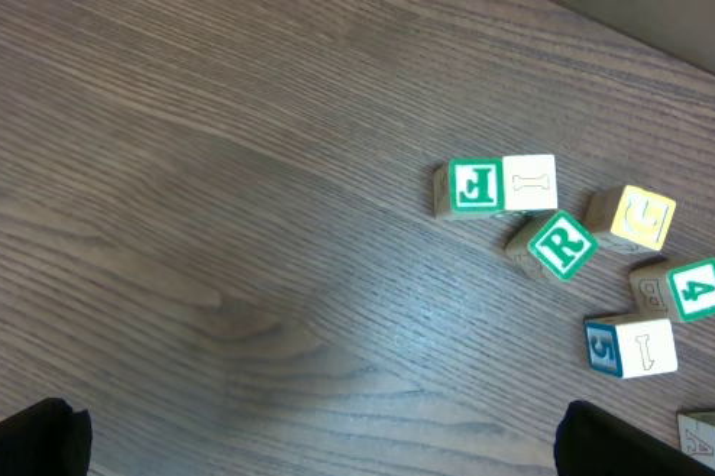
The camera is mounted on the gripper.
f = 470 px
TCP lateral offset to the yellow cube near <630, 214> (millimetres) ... right: 181
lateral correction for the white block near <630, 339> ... right
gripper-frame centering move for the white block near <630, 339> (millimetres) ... right: 179, down: 77
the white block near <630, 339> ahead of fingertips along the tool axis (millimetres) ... 140
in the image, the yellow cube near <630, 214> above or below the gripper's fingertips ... above
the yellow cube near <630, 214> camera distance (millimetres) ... 258
